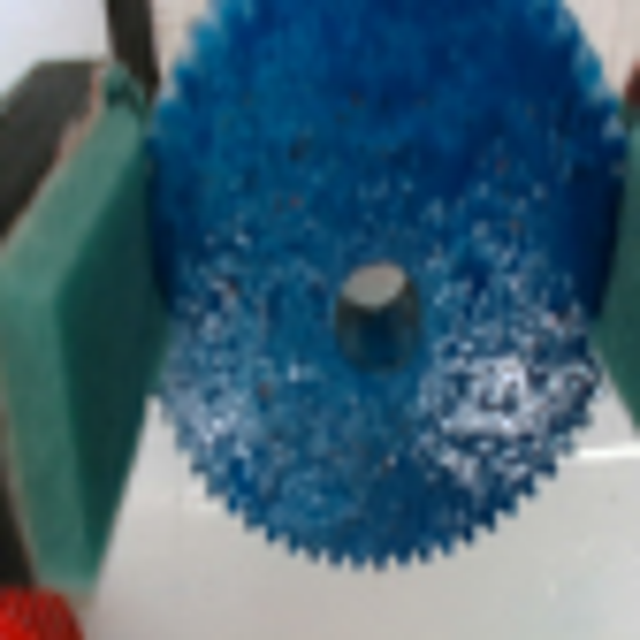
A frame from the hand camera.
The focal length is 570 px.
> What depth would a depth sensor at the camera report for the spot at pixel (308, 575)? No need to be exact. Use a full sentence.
The z-distance from the camera to the spot at pixel (308, 575) is 411 millimeters.
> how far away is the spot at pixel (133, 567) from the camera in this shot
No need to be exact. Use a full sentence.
The camera is separated from the spot at pixel (133, 567) by 414 millimeters.
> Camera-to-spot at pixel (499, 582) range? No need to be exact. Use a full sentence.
The spot at pixel (499, 582) is at a depth of 409 millimeters.
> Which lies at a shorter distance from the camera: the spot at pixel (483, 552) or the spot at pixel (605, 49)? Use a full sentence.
Weighing the spot at pixel (483, 552) against the spot at pixel (605, 49) for camera distance, the nearer is the spot at pixel (605, 49).
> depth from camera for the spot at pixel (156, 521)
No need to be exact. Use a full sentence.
From where the picture was taken, the spot at pixel (156, 521) is about 405 millimeters away.
